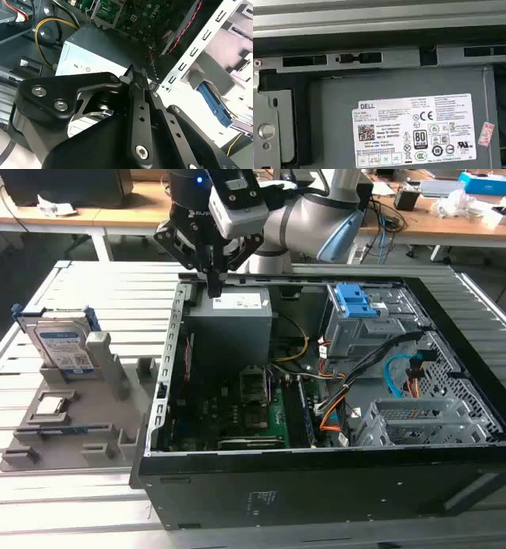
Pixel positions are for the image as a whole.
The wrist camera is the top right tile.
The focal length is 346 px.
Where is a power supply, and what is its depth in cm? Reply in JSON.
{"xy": [395, 133], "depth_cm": 22.0}
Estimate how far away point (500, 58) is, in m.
0.215
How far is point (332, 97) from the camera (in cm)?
22.0
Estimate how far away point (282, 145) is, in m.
0.206
